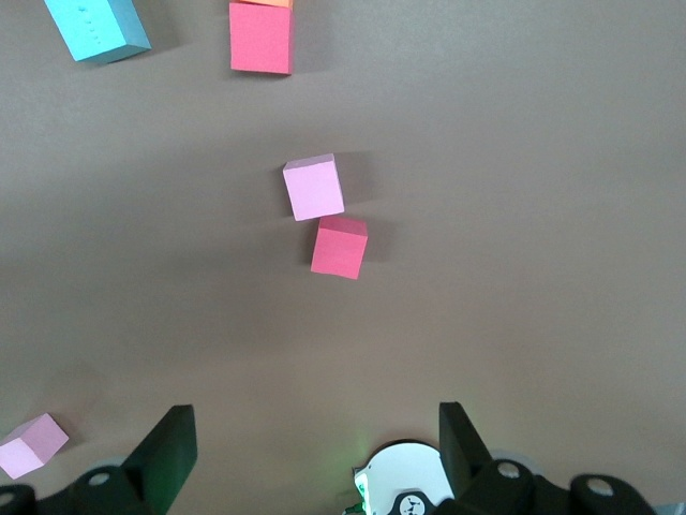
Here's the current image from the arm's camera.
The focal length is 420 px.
Query: I'd like the distance from the camera to the pink-red block at (261, 29).
Result: 41 centimetres.
Query: Can the hand, opened 10 centimetres, get around the pink block at (341, 236)?
Result: Yes.
Query: Camera distance of the light blue block at (101, 31)?
Result: 41 centimetres.
